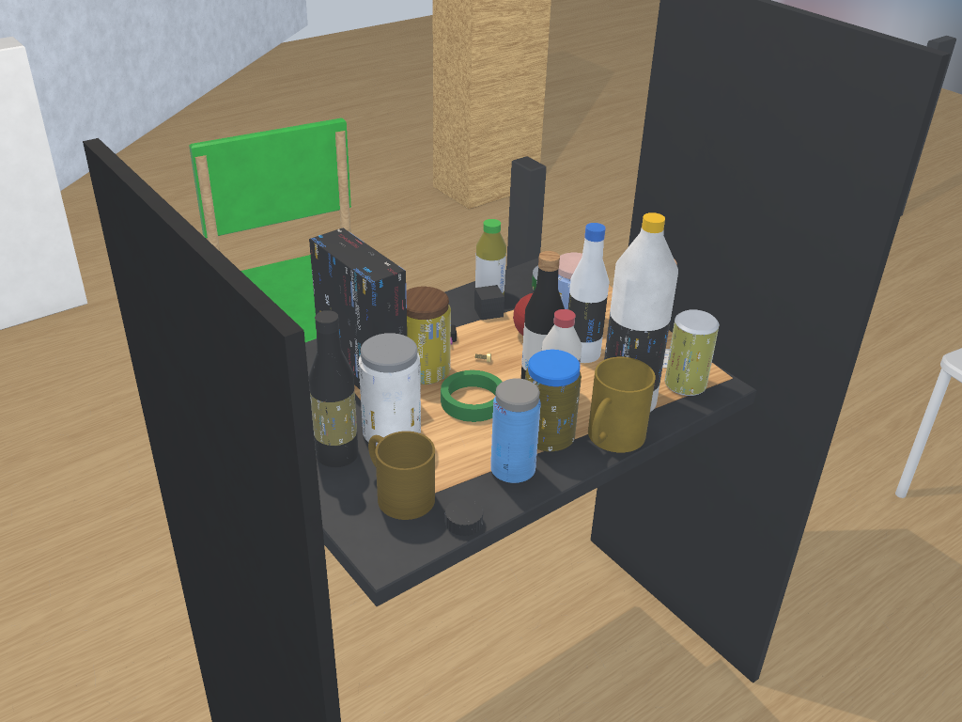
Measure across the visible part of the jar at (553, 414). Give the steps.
Physical size: about 14.4 cm
Edge pixels: (553, 350), (553, 450)
Size in pixels = 450 - 350 = 100 px
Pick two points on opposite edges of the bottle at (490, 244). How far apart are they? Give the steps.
Physical size: about 11.7 cm
Edge pixels: (489, 285), (492, 219)
Size in pixels = sqrt((492 - 489)^2 + (285 - 219)^2) = 66 px
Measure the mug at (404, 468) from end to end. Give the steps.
Physical size: about 11.5 cm
Edge pixels: (399, 431), (412, 518)
Size in pixels = sqrt((412 - 399)^2 + (518 - 431)^2) = 88 px
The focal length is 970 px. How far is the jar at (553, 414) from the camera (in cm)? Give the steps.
Distance from the camera = focal length * physical size / size in pixels = 970 * 14.4 / 100 = 139.7 cm
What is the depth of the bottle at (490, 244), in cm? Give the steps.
Distance from the camera = focal length * physical size / size in pixels = 970 * 11.7 / 66 = 172.0 cm
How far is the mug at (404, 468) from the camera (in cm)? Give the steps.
Distance from the camera = focal length * physical size / size in pixels = 970 * 11.5 / 88 = 126.8 cm
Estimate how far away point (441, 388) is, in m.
1.47
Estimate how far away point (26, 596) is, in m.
2.34
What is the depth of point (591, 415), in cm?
140.3
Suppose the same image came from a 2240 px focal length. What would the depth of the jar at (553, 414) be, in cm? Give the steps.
Distance from the camera = focal length * physical size / size in pixels = 2240 * 14.4 / 100 = 322.6 cm
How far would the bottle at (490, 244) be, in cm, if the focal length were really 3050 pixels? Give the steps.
Distance from the camera = focal length * physical size / size in pixels = 3050 * 11.7 / 66 = 540.7 cm
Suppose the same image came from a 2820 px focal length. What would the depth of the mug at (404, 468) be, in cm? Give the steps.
Distance from the camera = focal length * physical size / size in pixels = 2820 * 11.5 / 88 = 368.5 cm
